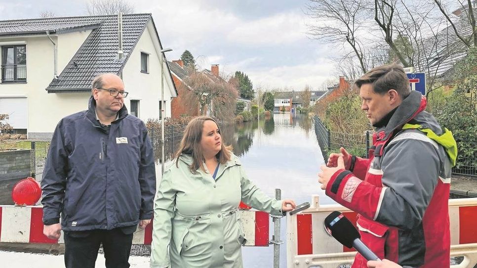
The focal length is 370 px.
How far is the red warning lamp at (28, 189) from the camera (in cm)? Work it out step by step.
Edge pixels: (11, 191), (41, 191)
Real span ≈ 27.3 cm
Span in the image = 41 − 11 = 30 px
Depth = focal length × real span ÷ span in the image = 370 × 27.3 ÷ 30 = 336.7 cm
